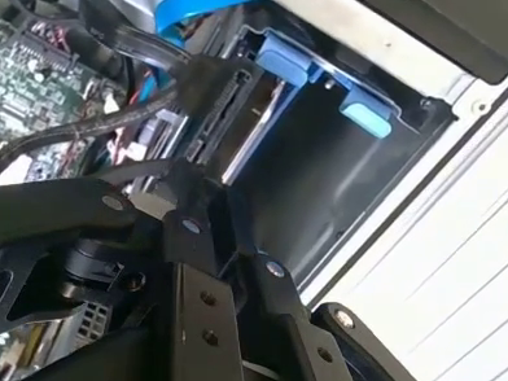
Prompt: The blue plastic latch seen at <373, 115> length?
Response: 0.017 meters.

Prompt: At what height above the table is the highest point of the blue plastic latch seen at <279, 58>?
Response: Its top is 0.149 meters up.

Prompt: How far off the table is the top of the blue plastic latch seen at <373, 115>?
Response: Its top is 0.152 meters up.

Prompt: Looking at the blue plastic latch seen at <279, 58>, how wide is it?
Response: Best guess: 0.011 meters.

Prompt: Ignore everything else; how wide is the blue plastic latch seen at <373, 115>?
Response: That'd be about 0.011 meters.

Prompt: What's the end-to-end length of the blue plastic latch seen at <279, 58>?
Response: Looks like 0.016 meters.

